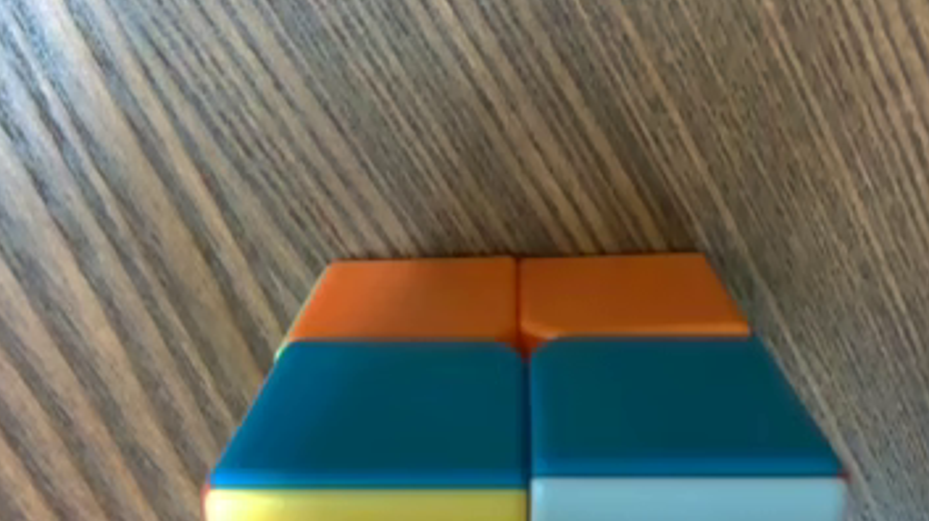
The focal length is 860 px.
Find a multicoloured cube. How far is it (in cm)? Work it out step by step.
Pixel: (532, 519)
Endpoints: (211, 477), (840, 477)
Span in the image = 840 - 211 = 629 px
Real span ~ 4.9 cm
Depth = focal length * real span / span in the image = 860 * 4.9 / 629 = 6.7 cm
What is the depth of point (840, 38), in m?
0.105
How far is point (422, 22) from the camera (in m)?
0.103
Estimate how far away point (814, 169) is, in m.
0.110
